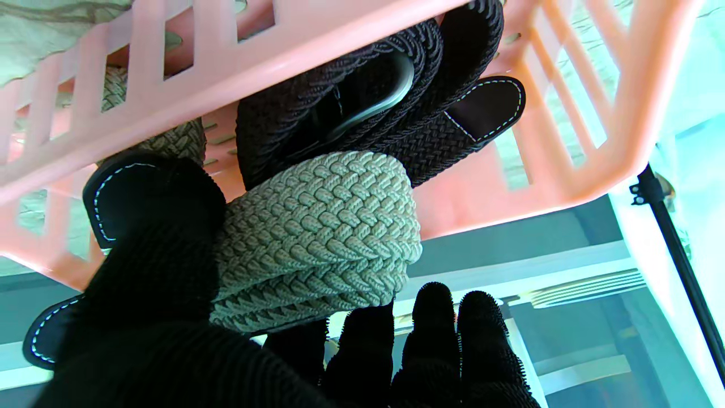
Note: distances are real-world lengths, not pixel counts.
Question: Say how far the spot at pixel x=422, y=190 is from the spot at pixel x=18, y=309.
Answer: Around 52.0 centimeters.

Question: What's the camera depth reading for the spot at pixel x=519, y=306?
Answer: Around 48.9 centimeters.

Question: What's the depth of the spot at pixel x=530, y=72 in this frame?
Answer: Around 15.3 centimeters.

Question: Please identify which of the spot at pixel x=422, y=190 and the spot at pixel x=18, y=309 is nearest the camera.
Answer: The spot at pixel x=422, y=190.

Question: Need to know if the spot at pixel x=704, y=171 is further from the camera than the spot at pixel x=549, y=78.
Answer: Yes.

Question: Depth of the spot at pixel x=322, y=48 from the viewer?
Answer: Around 6.6 centimeters.

